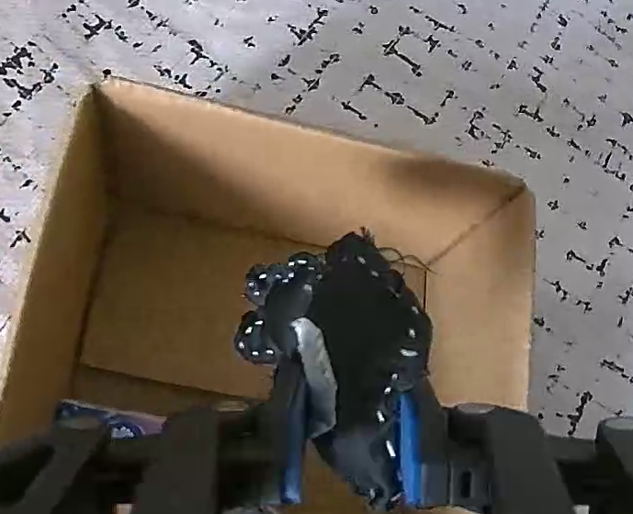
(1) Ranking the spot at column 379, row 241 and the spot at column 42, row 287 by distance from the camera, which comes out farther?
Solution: the spot at column 379, row 241
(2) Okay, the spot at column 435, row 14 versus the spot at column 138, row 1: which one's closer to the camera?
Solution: the spot at column 138, row 1
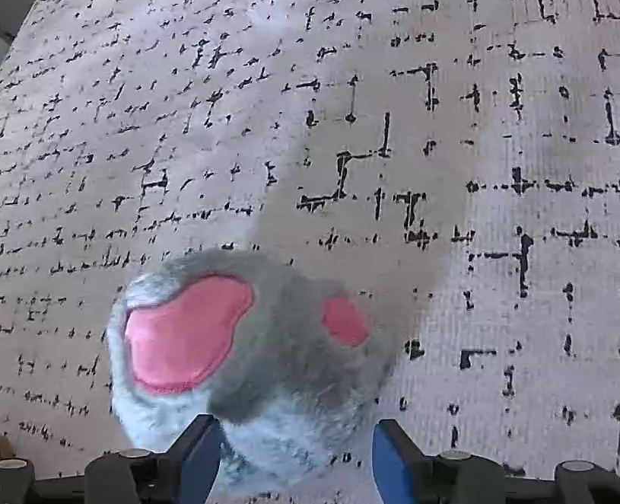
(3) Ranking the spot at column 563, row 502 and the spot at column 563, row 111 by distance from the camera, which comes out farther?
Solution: the spot at column 563, row 111
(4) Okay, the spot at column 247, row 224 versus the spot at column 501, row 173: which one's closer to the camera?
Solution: the spot at column 501, row 173
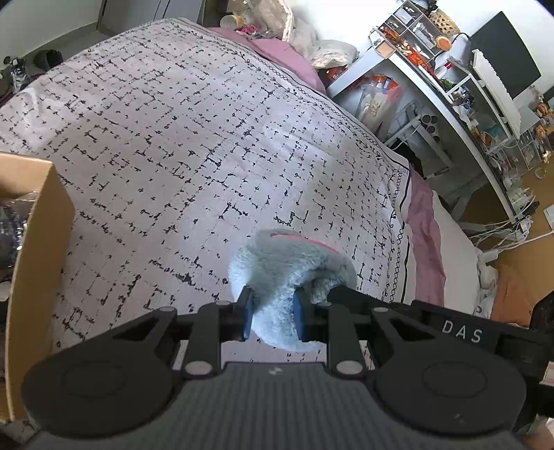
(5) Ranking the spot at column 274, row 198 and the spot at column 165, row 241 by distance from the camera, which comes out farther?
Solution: the spot at column 274, row 198
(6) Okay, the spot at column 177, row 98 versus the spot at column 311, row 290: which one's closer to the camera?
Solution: the spot at column 311, row 290
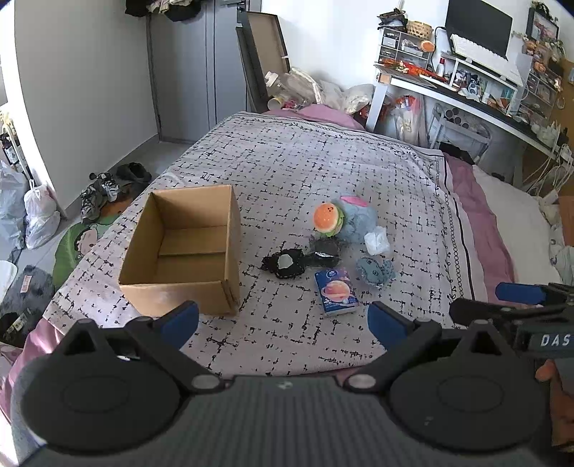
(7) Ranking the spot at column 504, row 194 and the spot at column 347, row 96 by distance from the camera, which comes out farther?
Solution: the spot at column 347, row 96
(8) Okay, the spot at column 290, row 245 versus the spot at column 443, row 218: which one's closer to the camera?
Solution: the spot at column 290, row 245
